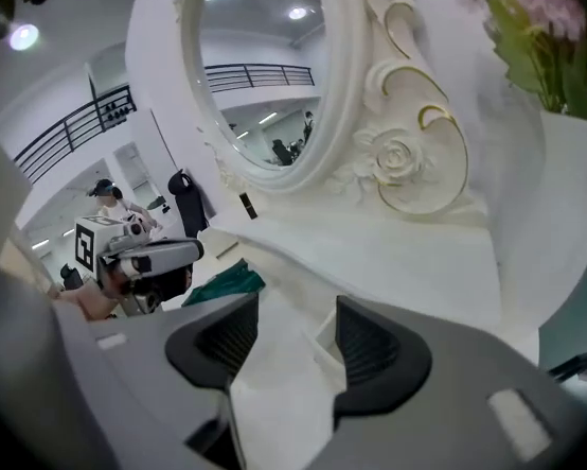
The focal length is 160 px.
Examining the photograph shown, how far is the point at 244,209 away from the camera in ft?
1.748

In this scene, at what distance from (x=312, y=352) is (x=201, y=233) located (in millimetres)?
536

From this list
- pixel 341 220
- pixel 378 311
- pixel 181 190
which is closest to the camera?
pixel 378 311

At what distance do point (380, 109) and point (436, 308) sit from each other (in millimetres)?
213

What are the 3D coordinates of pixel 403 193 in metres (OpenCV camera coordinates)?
(0.145, -0.052, 0.180)

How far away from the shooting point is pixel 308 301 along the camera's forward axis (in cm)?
27.4

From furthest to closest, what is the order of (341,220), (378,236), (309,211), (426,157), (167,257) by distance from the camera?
(309,211)
(341,220)
(378,236)
(167,257)
(426,157)

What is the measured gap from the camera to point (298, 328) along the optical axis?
0.239 m

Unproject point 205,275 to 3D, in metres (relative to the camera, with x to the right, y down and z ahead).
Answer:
(-0.267, 0.126, 0.450)

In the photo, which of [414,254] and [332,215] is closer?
[414,254]

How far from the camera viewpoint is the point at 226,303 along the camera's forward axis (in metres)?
0.080

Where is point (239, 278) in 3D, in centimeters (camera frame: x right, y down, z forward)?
(-10.4, 8.6, 30.4)

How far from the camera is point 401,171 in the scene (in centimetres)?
15.3

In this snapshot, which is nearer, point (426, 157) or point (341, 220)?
point (426, 157)

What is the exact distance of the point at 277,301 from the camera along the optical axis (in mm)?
296

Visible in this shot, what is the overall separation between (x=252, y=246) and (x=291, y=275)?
20.6 cm

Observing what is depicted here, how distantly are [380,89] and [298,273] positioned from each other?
13.14 inches

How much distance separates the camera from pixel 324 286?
0.286 metres

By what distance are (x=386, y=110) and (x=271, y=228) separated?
0.293 meters

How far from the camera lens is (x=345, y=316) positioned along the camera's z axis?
3.14 inches

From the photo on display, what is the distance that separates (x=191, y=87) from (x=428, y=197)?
64.2cm

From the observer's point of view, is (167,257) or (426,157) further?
(167,257)

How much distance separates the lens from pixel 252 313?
0.092 metres
